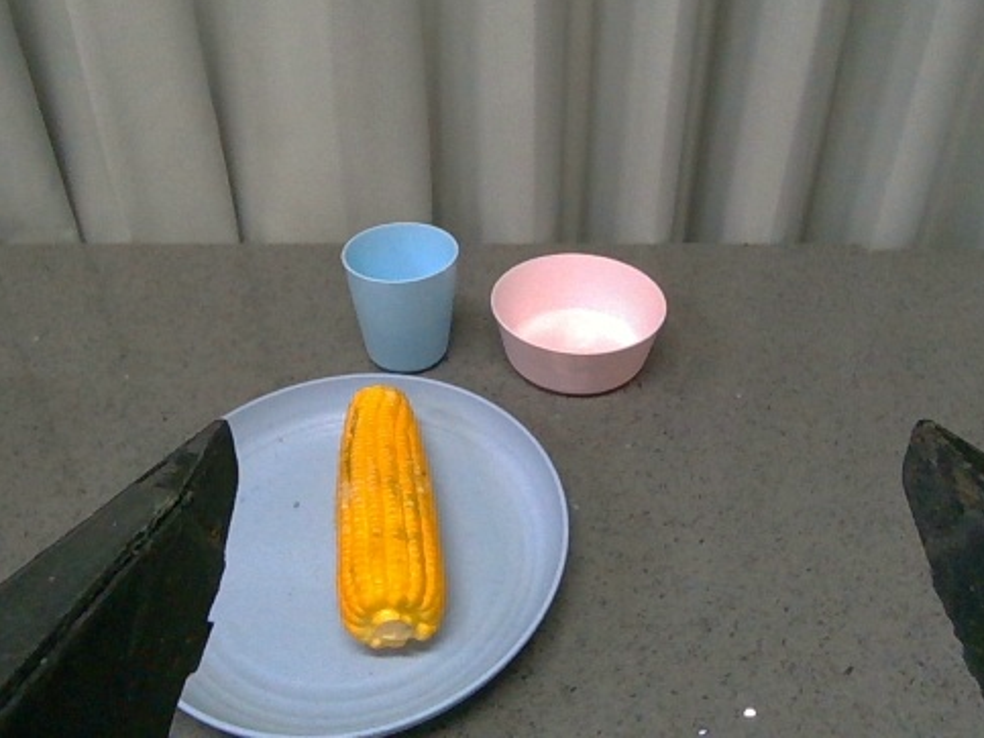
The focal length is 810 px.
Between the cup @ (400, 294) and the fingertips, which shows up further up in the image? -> The cup @ (400, 294)
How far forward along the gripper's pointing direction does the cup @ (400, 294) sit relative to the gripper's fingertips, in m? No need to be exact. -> 0.36 m
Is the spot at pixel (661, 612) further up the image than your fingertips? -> No
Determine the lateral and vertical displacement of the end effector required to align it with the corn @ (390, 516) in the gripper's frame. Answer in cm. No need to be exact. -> Left: 6 cm / down: 23 cm
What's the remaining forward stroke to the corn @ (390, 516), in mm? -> 197 mm
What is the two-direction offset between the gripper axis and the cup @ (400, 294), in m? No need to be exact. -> Left: 0.07 m / down: 0.21 m
